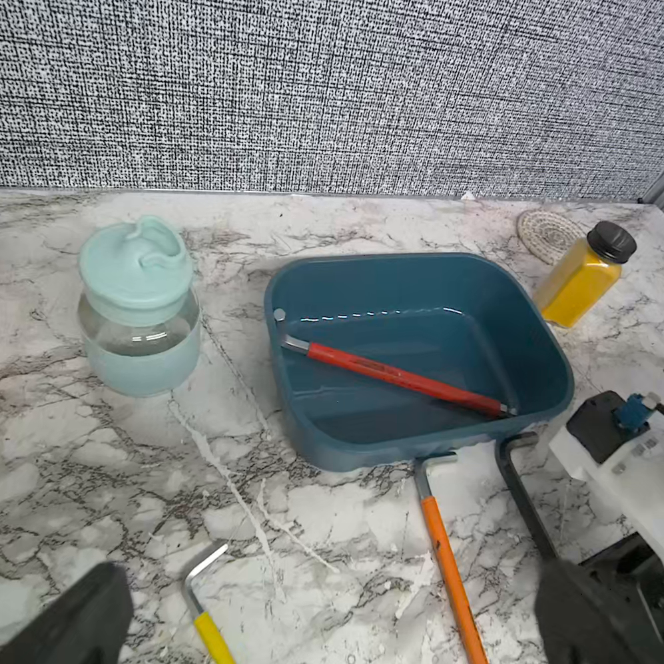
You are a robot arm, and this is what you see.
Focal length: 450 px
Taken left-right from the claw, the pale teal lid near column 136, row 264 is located eleven centimetres left.
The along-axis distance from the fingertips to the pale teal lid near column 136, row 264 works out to nineteen centimetres.
